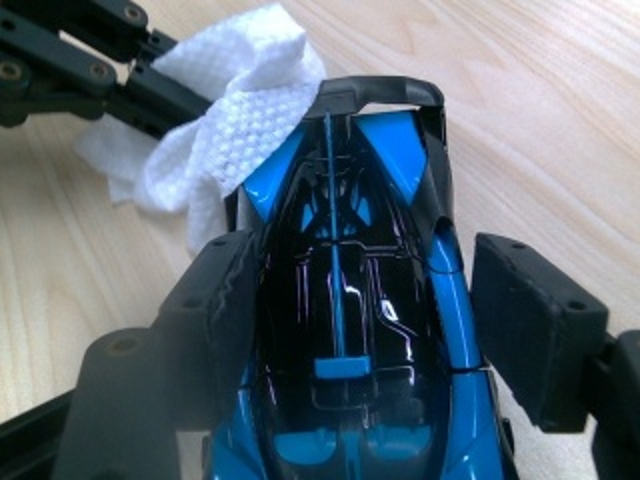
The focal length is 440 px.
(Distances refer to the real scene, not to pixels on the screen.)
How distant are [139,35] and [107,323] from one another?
0.316 feet

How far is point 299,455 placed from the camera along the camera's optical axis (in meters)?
0.076

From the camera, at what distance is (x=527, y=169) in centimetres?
15.0

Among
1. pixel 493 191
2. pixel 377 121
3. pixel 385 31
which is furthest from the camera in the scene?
pixel 385 31

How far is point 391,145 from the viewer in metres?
0.108

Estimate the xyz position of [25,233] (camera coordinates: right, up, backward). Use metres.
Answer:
(-0.111, 0.003, -0.164)

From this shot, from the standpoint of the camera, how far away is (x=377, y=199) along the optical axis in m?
0.097

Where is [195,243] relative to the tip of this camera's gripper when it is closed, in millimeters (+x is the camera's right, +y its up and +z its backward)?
(-52, 7, -34)

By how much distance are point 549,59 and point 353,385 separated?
16.5cm

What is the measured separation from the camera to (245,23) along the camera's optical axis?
128mm

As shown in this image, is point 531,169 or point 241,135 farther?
point 531,169

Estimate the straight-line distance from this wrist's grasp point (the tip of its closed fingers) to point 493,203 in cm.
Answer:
6.1

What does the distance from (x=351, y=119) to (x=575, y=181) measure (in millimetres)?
84

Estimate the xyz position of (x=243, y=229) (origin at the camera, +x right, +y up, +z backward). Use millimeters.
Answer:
(-17, 2, -96)

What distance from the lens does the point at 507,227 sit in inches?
5.51

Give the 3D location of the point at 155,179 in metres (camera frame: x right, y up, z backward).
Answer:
(-0.058, 0.021, -0.153)

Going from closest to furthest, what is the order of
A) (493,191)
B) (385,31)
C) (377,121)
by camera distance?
1. (377,121)
2. (493,191)
3. (385,31)

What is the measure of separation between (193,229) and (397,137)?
2.78 inches

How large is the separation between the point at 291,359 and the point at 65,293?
0.105 m

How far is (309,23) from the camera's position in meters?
0.206

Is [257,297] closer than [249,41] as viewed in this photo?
Yes

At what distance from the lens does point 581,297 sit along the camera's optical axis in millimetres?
68

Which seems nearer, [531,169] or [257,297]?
[257,297]

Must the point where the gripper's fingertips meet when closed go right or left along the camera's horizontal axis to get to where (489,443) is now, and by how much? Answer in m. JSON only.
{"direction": "right", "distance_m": 0.018}

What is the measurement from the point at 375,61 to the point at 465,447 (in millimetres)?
160

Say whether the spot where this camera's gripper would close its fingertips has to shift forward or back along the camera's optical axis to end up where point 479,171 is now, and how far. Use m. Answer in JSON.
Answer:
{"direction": "forward", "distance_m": 0.040}

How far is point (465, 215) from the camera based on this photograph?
144 mm
